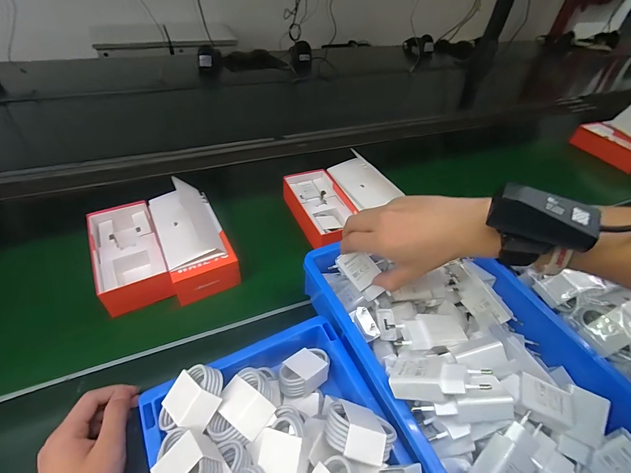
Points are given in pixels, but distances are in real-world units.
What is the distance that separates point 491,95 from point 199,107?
1365 mm

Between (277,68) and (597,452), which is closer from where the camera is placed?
(597,452)

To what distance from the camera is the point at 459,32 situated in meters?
1.419

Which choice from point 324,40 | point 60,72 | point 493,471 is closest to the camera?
point 493,471

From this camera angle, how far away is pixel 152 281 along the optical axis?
434mm

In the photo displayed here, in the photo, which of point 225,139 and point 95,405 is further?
point 225,139

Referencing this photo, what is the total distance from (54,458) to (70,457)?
16mm

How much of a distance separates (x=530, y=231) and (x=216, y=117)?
1.307m

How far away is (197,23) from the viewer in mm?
1127

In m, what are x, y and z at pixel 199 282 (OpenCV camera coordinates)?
(-0.166, 0.065, 0.459)

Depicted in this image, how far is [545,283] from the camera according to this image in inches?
16.65

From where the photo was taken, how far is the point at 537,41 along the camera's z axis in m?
1.965

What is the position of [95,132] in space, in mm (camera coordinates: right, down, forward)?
(-791, -374, 1157)

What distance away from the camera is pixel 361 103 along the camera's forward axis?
1.418 meters

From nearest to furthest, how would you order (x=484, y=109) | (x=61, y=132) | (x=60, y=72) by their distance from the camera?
(x=60, y=72) < (x=61, y=132) < (x=484, y=109)

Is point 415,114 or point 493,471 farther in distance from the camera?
point 415,114

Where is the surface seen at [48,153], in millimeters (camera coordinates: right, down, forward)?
(-937, -293, 1126)

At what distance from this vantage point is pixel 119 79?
1.069m

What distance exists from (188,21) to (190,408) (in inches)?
49.00

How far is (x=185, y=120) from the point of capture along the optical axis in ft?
4.093

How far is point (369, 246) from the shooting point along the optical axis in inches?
12.92

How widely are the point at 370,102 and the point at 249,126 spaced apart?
544mm

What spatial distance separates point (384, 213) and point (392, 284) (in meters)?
0.081
